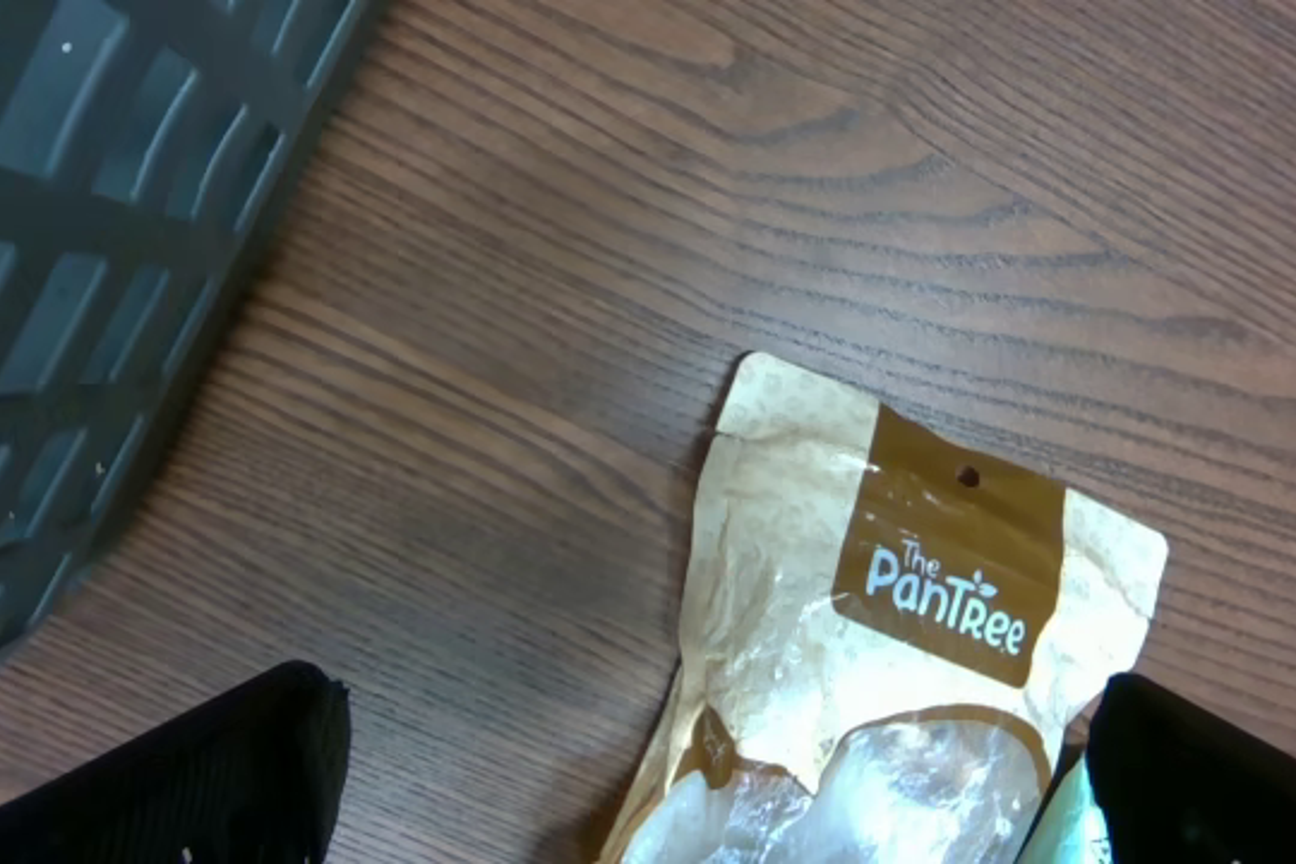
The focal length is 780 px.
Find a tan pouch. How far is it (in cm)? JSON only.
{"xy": [922, 591], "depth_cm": 21.6}
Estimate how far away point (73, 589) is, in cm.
22.3
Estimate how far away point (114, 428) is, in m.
0.18
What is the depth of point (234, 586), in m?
0.23
